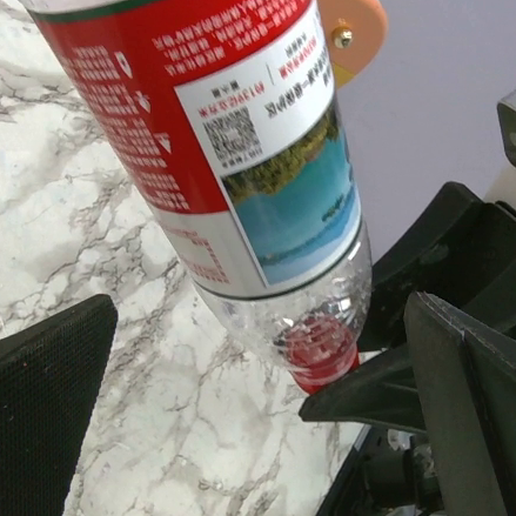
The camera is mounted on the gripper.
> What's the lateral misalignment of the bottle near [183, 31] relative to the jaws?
0.4 inches to the left
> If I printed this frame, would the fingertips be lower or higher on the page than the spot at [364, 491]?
higher
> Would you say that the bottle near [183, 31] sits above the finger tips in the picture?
yes
